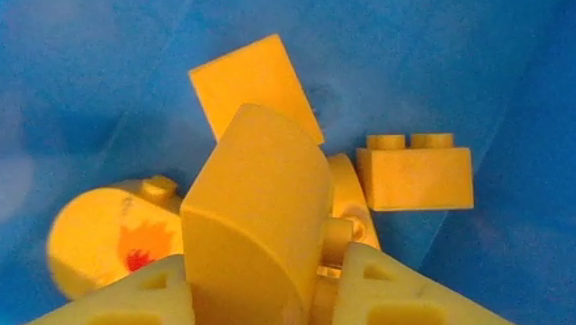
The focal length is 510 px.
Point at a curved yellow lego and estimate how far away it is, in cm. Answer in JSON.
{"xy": [254, 207], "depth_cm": 7.2}
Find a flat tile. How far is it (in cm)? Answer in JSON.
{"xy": [252, 87], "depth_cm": 16.5}
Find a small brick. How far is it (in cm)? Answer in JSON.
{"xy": [414, 171], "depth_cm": 16.3}
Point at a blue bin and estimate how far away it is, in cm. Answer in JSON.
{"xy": [33, 9], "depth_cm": 10.5}
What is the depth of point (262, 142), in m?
0.09
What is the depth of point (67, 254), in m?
0.16
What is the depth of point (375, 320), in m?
0.07
